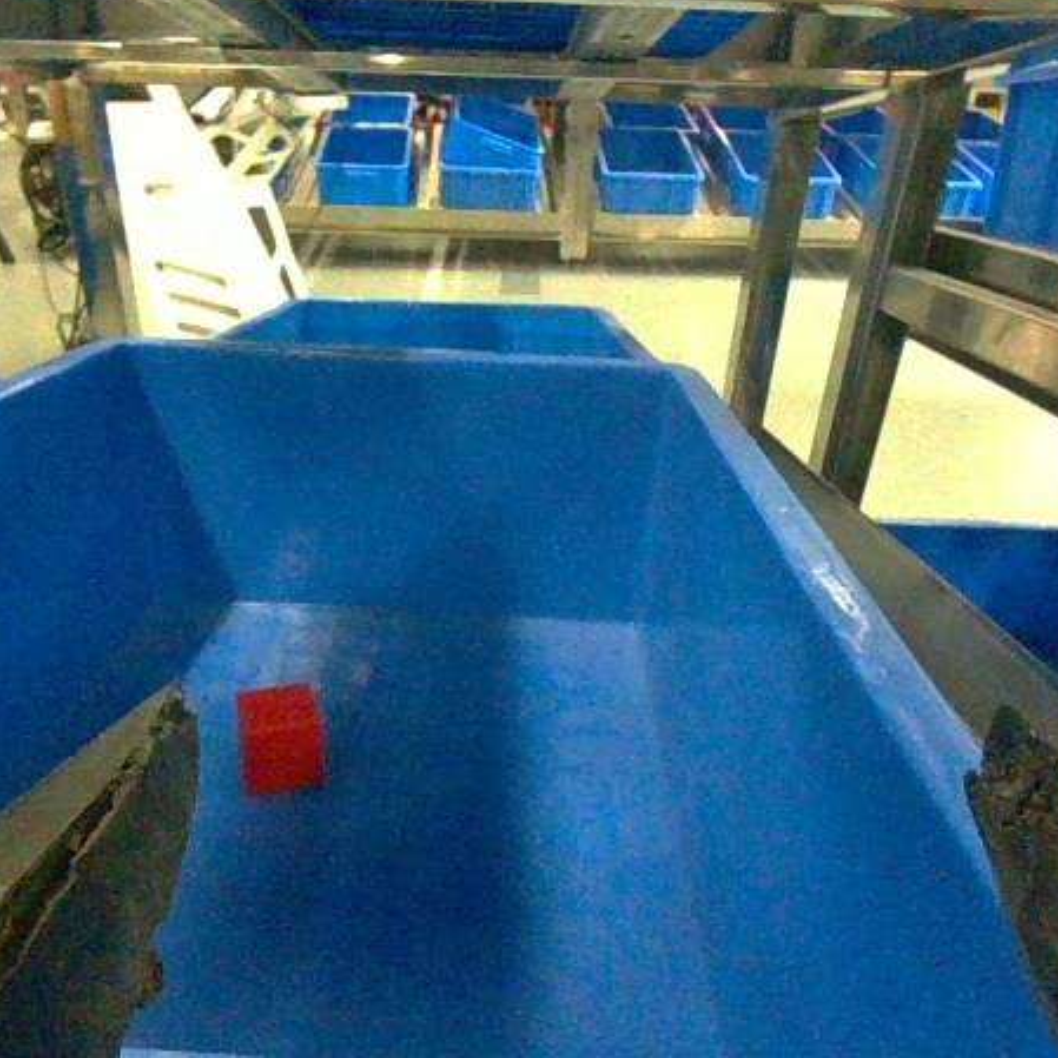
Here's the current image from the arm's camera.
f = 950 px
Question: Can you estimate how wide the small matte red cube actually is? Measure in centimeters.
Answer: Around 4 cm, I'd say.

